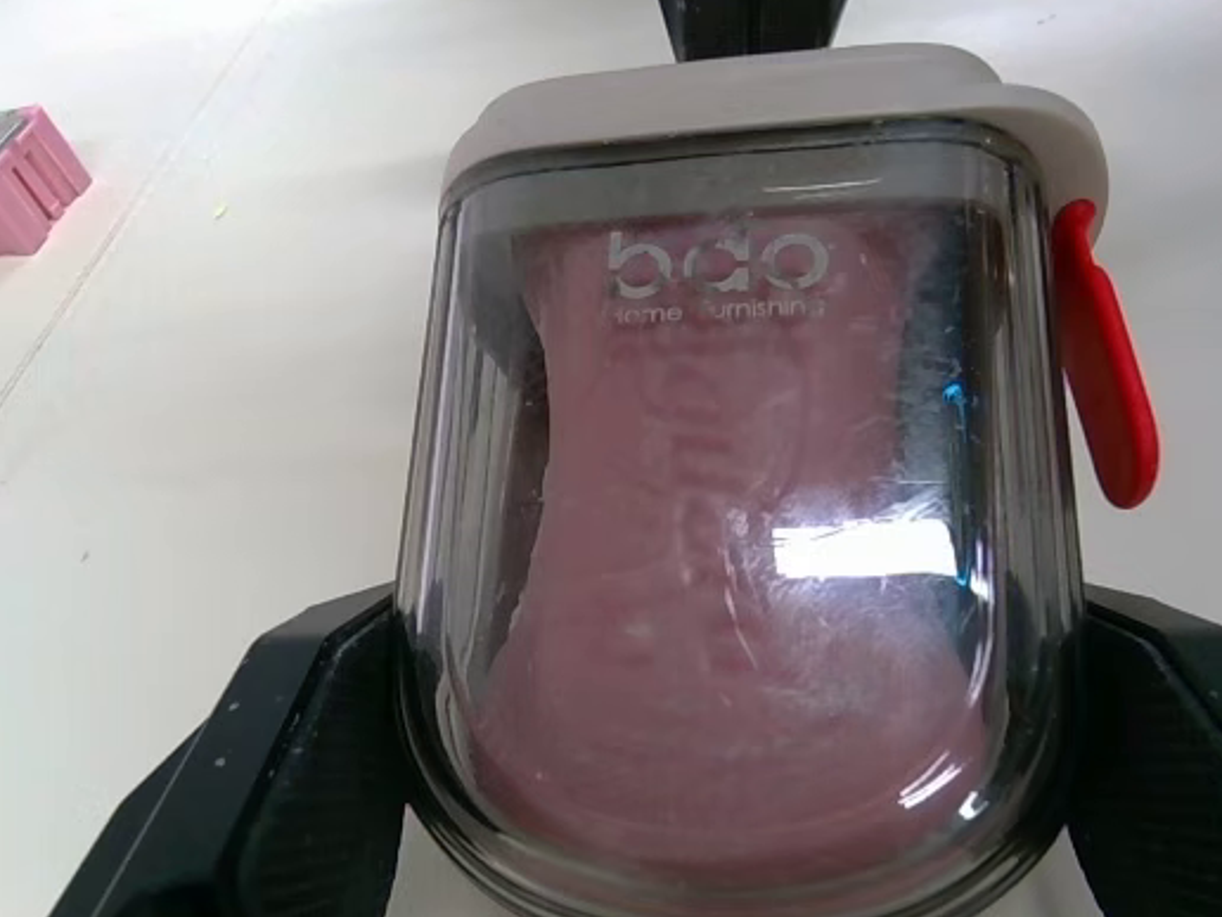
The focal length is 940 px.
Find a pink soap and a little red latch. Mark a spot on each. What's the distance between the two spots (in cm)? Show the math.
Pink soap: at (714, 603), depth ~ 8.1 cm
Little red latch: at (1104, 368), depth ~ 9.6 cm
Gap across the image ~ 4.8 cm
Depth gap = 9.6 - 8.1 = 1.5 cm
Total distance = sqrt(gap across the image**2 + depth gap**2) = sqrt(4.8**2 + 1.5**2) = 5.0 cm
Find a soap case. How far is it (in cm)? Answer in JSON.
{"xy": [737, 510], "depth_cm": 8.4}
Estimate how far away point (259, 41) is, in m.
0.265
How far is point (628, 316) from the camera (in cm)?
9.1
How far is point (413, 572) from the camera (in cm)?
9.2
